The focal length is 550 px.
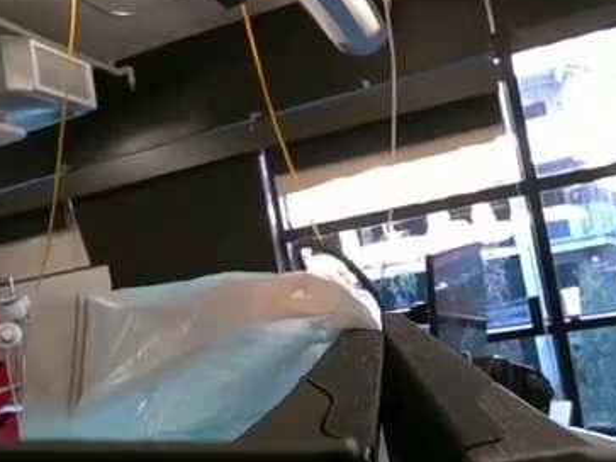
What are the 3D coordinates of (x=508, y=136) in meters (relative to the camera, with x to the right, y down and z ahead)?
(1.229, -0.577, 3.332)

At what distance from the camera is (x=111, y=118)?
3.925 meters

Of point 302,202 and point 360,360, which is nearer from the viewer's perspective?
point 360,360

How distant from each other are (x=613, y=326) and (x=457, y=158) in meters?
1.361

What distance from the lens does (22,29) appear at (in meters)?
3.409

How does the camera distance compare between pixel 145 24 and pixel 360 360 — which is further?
pixel 145 24

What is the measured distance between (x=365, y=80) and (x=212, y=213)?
1.321 metres

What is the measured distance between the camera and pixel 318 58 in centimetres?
359.3

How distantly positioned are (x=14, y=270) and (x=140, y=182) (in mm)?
1194

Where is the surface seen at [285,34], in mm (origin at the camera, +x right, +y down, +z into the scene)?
(-143, -1289, 3653)

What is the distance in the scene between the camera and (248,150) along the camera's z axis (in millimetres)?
3658

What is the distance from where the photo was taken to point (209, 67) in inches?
148.16

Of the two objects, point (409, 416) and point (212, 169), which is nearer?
point (409, 416)

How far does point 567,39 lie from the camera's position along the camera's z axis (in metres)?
3.235

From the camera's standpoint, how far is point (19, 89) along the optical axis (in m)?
3.344

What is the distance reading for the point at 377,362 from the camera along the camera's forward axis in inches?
3.18

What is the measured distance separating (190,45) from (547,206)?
2.566 m

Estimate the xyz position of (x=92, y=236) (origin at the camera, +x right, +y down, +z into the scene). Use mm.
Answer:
(-1518, 44, 3926)

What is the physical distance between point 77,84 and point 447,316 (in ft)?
10.723

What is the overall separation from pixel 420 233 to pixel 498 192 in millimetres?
538

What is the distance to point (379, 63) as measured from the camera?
11.451ft
